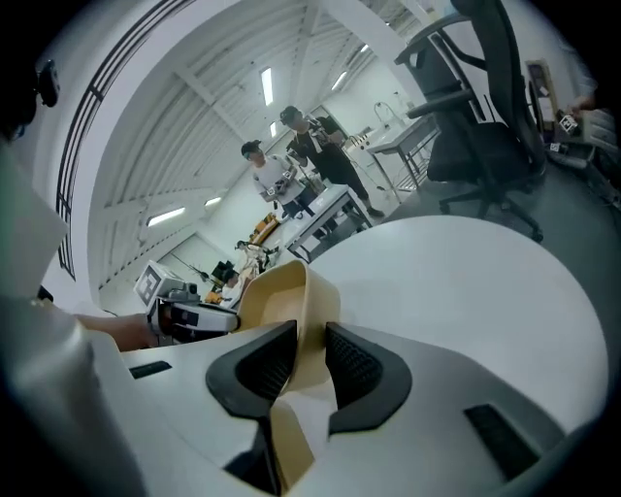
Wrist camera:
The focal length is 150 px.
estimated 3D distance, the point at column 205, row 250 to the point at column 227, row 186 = 2.53 metres
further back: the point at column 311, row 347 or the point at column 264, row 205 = the point at column 264, row 205
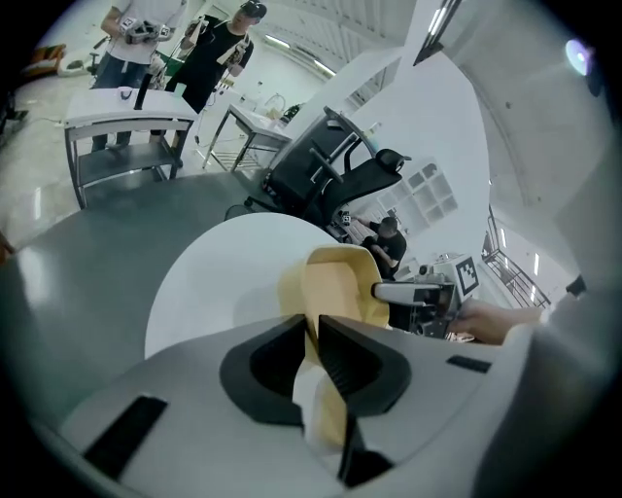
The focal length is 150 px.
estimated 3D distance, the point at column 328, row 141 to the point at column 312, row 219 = 0.76 metres
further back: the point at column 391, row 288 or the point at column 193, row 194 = the point at column 193, row 194
